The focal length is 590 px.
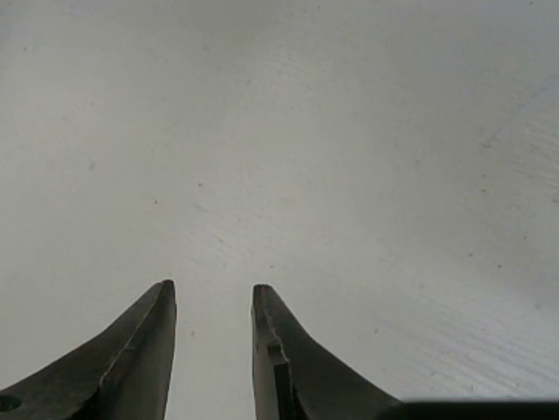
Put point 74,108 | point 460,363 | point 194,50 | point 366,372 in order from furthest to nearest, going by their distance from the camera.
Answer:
point 74,108 → point 194,50 → point 366,372 → point 460,363

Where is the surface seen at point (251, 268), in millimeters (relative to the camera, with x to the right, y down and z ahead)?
(-17, 35, 352)

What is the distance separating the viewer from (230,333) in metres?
0.357

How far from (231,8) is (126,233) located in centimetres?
16.4

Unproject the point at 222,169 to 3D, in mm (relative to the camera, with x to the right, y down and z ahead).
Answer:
(-35, -25, 365)

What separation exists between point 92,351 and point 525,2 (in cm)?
26.8

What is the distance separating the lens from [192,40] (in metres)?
0.381

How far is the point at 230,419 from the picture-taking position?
0.354 metres

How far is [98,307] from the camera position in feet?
1.352

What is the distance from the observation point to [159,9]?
1.300ft

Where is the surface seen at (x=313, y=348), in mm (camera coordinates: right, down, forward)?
(6, 23, 100)

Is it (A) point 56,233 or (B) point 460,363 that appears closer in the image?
(B) point 460,363

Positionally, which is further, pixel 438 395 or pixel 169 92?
pixel 169 92

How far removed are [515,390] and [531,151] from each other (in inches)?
4.36

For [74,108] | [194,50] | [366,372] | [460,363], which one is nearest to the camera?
[460,363]

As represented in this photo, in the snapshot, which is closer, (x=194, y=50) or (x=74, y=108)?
(x=194, y=50)

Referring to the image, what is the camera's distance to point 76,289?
1.392 feet

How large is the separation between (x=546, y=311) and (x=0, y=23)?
0.458m

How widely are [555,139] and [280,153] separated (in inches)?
5.60

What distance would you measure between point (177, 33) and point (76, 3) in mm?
106

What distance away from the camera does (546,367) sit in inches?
10.76

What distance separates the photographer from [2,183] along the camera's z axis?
1.552ft

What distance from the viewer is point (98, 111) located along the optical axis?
1.380 ft
